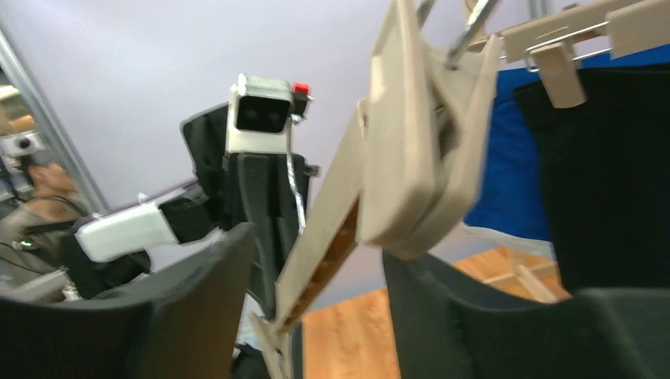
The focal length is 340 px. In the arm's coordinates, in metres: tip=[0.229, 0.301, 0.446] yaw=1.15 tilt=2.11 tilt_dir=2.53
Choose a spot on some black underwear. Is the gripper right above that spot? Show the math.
Black underwear: pixel (608, 189)
Spot straight below the gripper: (319, 234)
Error right in the image ≈ 0.199 m
Error up in the image ≈ 0.106 m
Image right, in the arm's axes = (cos(yaw), sin(yaw)) = (cos(1.15), sin(1.15)) = (0.408, 0.913)
Image up, in the arm's axes = (-sin(yaw), cos(yaw)) = (-0.913, 0.408)
Move = error right × image right + error up × image up = 0.199 × (0.408, 0.913) + 0.106 × (-0.913, 0.408) = (-0.016, 0.225) m
Goal = tip + move = (0.229, 0.301) + (-0.016, 0.225) = (0.213, 0.526) m
Length of the move = √((-0.016)² + 0.225²) = 0.226 m
Lined up (within 0.02 m)? 0.226 ≥ 0.02, so no
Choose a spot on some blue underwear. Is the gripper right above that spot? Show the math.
Blue underwear: pixel (506, 182)
Spot straight below the gripper: (319, 234)
Error right in the image ≈ 0.153 m
Error up in the image ≈ 0.168 m
Image right, in the arm's axes = (cos(yaw), sin(yaw)) = (cos(1.15), sin(1.15)) = (0.408, 0.913)
Image up, in the arm's axes = (-sin(yaw), cos(yaw)) = (-0.913, 0.408)
Move = error right × image right + error up × image up = 0.153 × (0.408, 0.913) + 0.168 × (-0.913, 0.408) = (-0.091, 0.208) m
Goal = tip + move = (0.229, 0.301) + (-0.091, 0.208) = (0.138, 0.509) m
Length of the move = √((-0.091)² + 0.208²) = 0.227 m
Lined up (within 0.02 m)? 0.227 ≥ 0.02, so no
